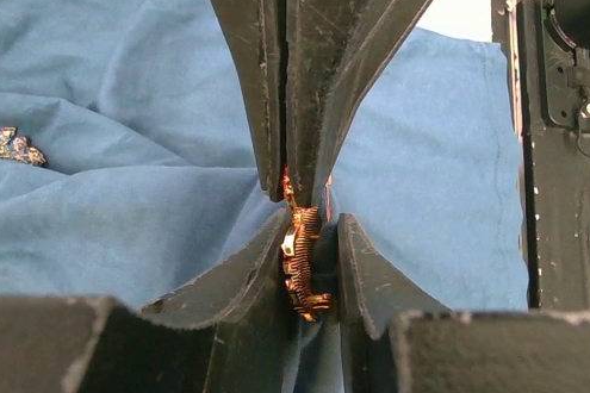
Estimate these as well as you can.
Q: Which direction, left or right, do you sweep the brooch seen at <6, 145> to get it farther from the gripper, as the camera sees it?
[A] right
[B] left
A: B
Q: Would shifting the gripper slightly rightward, as seen by the camera, bring it nearer to the brooch seen at <6, 145>?
[A] yes
[B] no
A: B
Q: To slide the garment seen at <112, 72> away from the centre of the photo, which side of it should you push on, right or left?
[A] right
[B] left
A: A
